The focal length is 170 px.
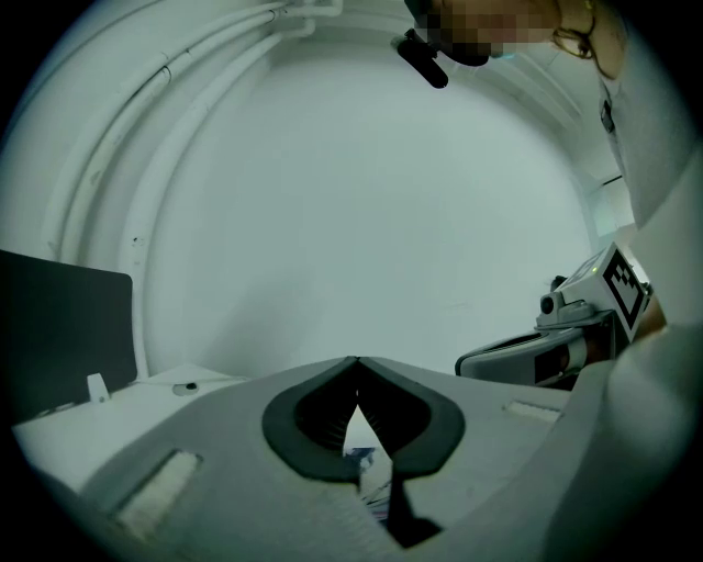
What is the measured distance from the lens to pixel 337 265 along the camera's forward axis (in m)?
0.480

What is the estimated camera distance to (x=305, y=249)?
0.475m

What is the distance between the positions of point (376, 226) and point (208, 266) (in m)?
0.557

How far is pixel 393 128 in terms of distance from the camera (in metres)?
0.569

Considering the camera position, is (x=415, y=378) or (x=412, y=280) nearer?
(x=415, y=378)

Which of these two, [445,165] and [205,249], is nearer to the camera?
[205,249]

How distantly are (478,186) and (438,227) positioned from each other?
356mm

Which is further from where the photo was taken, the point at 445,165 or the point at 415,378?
the point at 445,165

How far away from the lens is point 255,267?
17.79 inches

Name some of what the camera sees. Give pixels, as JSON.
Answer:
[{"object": "mat", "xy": [368, 471]}]

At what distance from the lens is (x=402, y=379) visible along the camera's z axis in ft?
0.245

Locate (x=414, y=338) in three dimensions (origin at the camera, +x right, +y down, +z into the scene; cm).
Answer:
(19.1, 19.0, 48.0)

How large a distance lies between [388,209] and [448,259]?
270 mm

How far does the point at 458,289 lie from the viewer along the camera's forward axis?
51.7 centimetres

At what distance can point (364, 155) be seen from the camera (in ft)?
1.749

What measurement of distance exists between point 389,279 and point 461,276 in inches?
10.86

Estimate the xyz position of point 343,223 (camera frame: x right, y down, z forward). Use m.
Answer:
(-0.031, -0.169, 0.496)

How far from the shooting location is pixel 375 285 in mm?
486
